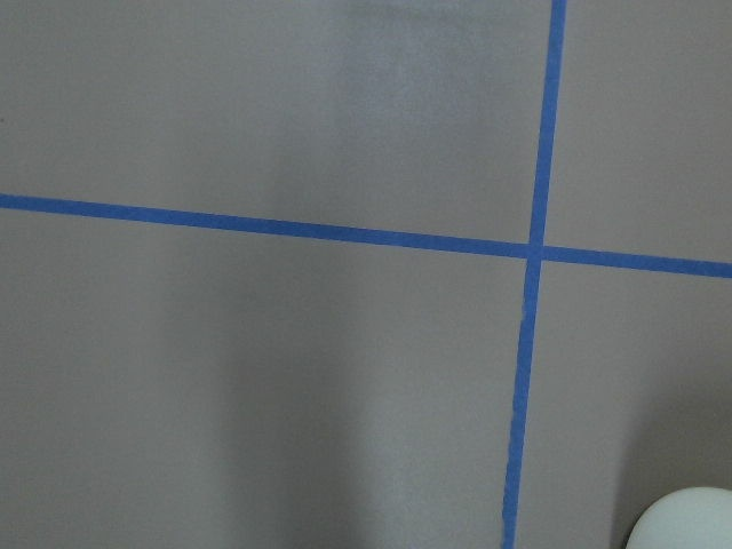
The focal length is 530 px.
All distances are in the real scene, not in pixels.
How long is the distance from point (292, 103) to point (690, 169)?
0.899 feet

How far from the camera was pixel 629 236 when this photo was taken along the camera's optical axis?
357 millimetres

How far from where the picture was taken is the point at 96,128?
369mm

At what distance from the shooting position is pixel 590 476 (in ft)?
1.16

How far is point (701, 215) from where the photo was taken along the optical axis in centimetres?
35.5

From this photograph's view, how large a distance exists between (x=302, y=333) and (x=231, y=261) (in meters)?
0.07

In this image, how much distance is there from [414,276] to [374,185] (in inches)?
2.67

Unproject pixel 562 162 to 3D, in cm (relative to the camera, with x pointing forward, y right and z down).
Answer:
(35.9, 13.2, -7.5)

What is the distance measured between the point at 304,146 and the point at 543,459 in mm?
267

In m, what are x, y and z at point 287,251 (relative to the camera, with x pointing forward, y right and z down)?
(0.363, -0.055, -0.015)

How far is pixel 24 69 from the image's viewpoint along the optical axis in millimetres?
371

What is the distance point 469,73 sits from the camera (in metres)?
0.36

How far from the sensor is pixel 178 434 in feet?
1.19

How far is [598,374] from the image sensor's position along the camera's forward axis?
0.36 m

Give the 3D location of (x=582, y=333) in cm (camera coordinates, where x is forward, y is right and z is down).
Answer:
(35.7, 14.5, 4.1)

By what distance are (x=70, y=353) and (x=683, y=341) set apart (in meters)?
0.42

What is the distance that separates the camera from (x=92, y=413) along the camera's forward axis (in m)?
0.36

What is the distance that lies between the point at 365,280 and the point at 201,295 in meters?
0.11
